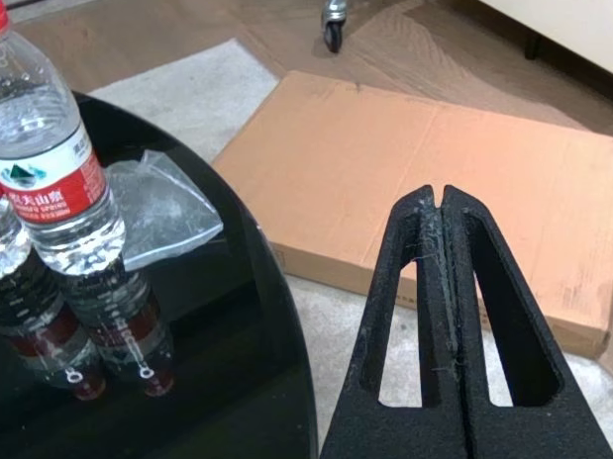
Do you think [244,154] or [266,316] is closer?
[266,316]

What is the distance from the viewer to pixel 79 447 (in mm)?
394

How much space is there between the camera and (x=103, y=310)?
0.47 metres

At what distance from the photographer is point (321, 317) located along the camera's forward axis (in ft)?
3.30

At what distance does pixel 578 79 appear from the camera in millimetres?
1465

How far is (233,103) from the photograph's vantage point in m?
1.54

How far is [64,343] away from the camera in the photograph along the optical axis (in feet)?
1.48

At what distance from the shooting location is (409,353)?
0.94 meters

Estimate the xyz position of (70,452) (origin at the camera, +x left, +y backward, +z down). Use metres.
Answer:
(0.136, -0.393, 0.130)

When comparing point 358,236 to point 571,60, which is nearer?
point 358,236

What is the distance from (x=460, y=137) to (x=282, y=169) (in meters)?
0.34

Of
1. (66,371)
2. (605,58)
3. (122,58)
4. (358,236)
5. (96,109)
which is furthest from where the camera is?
(122,58)

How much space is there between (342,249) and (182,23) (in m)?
1.13

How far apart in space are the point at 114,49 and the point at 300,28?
0.49 meters

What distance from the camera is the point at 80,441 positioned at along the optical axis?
39.7 centimetres

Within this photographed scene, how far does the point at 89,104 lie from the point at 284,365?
1.245 ft

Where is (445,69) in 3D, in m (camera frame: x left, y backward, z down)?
(-0.341, -1.571, -0.390)

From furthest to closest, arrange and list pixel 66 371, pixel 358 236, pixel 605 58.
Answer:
pixel 605 58 → pixel 358 236 → pixel 66 371

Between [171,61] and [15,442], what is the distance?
4.716 ft

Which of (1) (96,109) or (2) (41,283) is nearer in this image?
(2) (41,283)

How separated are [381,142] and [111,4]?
3.911 feet

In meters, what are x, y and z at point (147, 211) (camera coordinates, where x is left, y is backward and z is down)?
(0.120, -0.515, -0.013)

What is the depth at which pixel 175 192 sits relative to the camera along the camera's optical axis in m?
0.52
